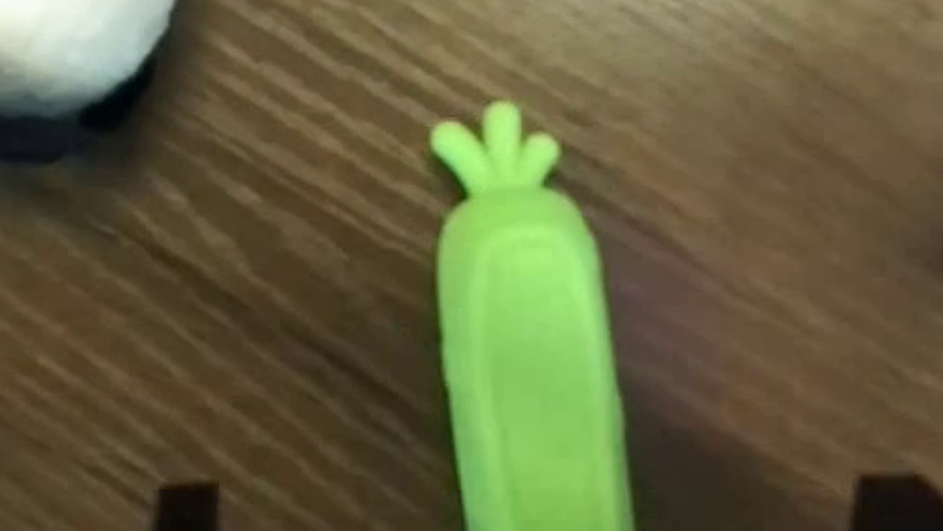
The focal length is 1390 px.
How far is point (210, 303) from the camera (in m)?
0.199
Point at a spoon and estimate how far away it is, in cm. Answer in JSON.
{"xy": [547, 460], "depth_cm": 17.0}
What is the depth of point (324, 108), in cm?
19.3
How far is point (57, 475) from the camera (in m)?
0.206
